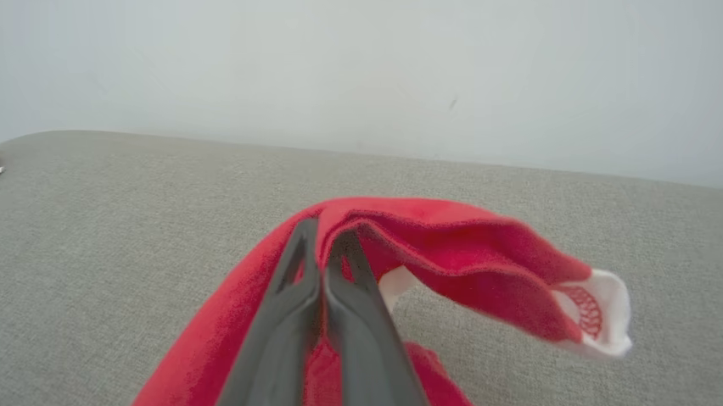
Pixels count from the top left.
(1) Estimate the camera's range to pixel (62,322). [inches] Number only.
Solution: 8.9
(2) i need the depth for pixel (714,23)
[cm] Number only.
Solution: 38.8
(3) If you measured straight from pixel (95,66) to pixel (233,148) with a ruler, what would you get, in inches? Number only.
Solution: 16.1
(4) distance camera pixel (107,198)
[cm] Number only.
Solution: 33.6
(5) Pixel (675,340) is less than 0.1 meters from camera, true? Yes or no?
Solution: No
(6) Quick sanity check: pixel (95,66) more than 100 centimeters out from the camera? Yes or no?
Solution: No
